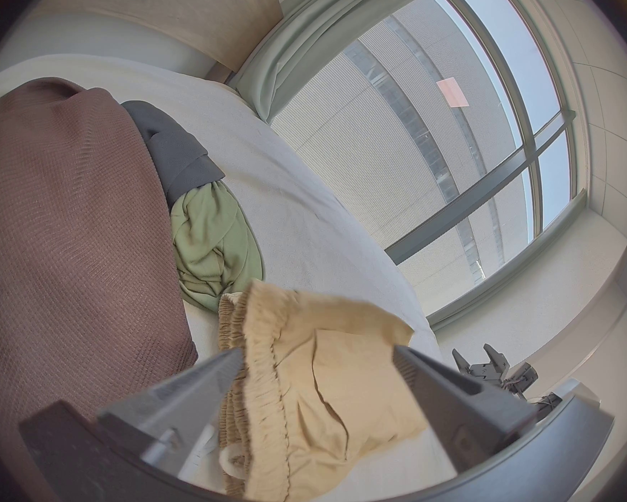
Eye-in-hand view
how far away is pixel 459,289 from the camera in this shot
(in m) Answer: 1.61
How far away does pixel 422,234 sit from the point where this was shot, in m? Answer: 1.31
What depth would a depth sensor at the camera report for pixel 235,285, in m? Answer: 0.15
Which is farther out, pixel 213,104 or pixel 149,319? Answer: pixel 213,104
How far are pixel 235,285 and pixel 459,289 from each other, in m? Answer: 2.19
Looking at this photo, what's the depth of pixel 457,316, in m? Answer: 1.54
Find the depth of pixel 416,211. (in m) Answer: 1.30
